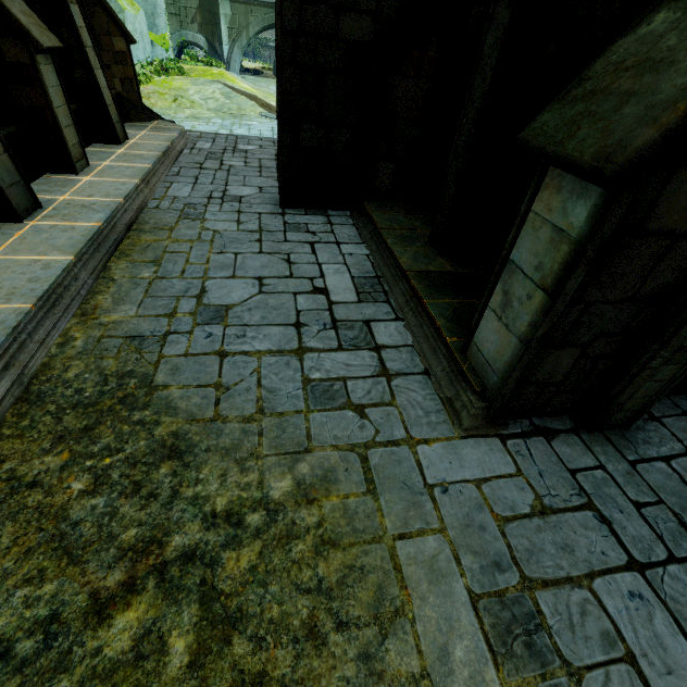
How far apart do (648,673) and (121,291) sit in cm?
620

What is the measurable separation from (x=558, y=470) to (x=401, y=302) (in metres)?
2.83

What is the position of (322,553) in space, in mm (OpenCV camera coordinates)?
(-153, 1533, 2528)

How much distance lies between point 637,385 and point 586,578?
1.72 meters

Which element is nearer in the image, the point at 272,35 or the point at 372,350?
the point at 372,350

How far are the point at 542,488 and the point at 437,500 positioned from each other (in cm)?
101

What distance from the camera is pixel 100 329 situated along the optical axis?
4.09 meters

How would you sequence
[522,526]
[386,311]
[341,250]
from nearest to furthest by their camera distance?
[522,526] < [386,311] < [341,250]

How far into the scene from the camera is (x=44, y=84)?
6069 mm

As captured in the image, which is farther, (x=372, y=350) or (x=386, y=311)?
(x=386, y=311)

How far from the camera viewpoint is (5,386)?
327 centimetres

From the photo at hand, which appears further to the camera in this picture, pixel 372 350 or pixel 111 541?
pixel 372 350

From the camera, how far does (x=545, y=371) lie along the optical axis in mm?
3201

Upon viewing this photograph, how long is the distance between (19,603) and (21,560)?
11.0 inches

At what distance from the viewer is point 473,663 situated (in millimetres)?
2147

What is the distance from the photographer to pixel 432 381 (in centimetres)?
401

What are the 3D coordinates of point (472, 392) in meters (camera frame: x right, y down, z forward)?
(1.35, 0.52, 3.65)

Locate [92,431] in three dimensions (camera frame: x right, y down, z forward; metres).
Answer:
(-2.23, 0.78, 3.10)

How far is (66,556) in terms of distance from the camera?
236 centimetres

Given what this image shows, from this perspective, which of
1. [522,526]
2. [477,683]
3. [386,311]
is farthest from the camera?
[386,311]

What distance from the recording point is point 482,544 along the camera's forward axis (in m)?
2.70

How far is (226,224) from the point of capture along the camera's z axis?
669 centimetres

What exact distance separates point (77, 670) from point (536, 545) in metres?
3.10
